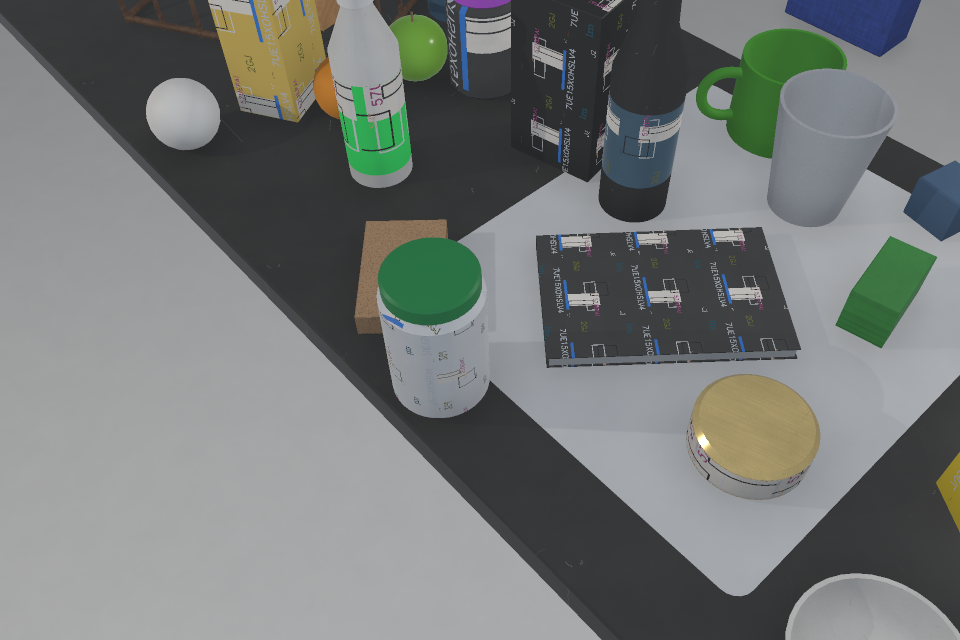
1. Range to the mug at (761, 91)?
[A] 763 mm [B] 1619 mm [C] 1111 mm
A
2. I'd like to know the width of the jar at (435, 326).
[A] 70 mm [B] 150 mm [C] 322 mm
A
3. Find the distance between the jar at (435, 326) and the camera.
[A] 1158 mm [B] 554 mm [C] 265 mm [D] 2423 mm
B
4. Looking at the picture, what's the actual width of the box at (885, 291)?
[A] 39 mm [B] 25 mm
A
5. need distance the mug at (761, 91) to the jar at (435, 326)
[A] 867 mm [B] 403 mm
B
